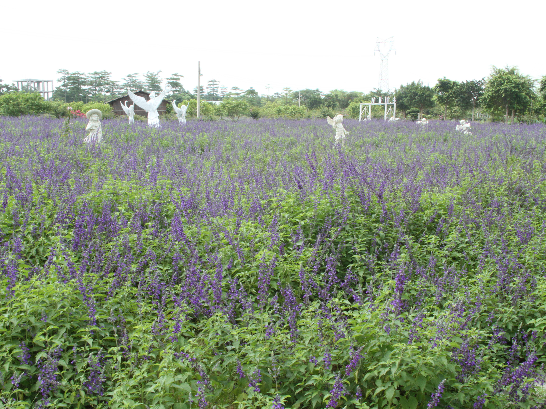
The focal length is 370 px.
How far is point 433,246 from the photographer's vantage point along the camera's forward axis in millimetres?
3979

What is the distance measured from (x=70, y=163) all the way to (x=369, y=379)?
646 cm

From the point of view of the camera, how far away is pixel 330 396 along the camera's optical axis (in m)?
2.24

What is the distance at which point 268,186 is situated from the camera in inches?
225

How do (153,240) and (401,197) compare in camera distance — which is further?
(401,197)

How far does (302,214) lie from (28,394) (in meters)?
2.87

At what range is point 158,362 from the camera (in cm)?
265

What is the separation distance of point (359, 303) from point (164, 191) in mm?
3637

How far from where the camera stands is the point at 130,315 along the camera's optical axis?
3.00m

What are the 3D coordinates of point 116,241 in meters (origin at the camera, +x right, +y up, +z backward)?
(-1.52, -0.36, -3.63)

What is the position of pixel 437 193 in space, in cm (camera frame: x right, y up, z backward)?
(246, 16, -541)

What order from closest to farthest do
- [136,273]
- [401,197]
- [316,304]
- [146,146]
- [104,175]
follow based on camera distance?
[316,304]
[136,273]
[401,197]
[104,175]
[146,146]

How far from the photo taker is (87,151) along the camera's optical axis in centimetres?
862

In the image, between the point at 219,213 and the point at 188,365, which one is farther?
the point at 219,213

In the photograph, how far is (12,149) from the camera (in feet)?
24.6

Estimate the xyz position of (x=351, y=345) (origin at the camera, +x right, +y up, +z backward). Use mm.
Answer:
(461, -828, -2130)

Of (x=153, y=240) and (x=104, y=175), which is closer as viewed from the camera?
(x=153, y=240)

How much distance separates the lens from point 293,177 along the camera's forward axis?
5.66m

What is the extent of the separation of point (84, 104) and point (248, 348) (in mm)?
38831

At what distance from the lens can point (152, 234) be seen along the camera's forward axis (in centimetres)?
401

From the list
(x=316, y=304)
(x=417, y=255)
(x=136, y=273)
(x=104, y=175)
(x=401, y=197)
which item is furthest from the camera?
(x=104, y=175)

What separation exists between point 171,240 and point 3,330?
156cm

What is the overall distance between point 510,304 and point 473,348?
1115 millimetres
